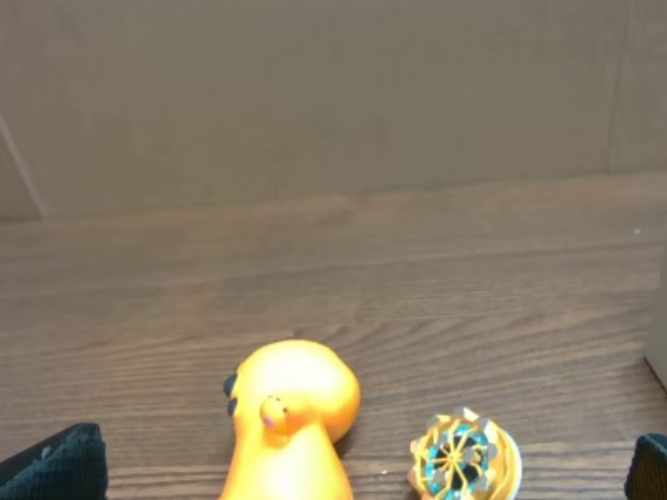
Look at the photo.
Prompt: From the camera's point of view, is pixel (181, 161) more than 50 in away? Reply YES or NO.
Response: NO

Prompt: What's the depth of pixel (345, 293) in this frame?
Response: I'd estimate 17.3 in.

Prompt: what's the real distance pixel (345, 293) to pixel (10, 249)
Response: About 15.8 in apart.

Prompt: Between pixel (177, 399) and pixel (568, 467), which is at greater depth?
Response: Pixel (177, 399), I'd say.

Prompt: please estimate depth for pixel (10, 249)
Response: Close to 24.0 in.

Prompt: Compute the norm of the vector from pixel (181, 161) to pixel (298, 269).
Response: Estimated: 8.7 in.

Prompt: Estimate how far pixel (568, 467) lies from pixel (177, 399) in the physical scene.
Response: Roughly 9.5 in in a straight line.

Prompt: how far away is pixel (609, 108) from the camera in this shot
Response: Looks like 21.4 in.

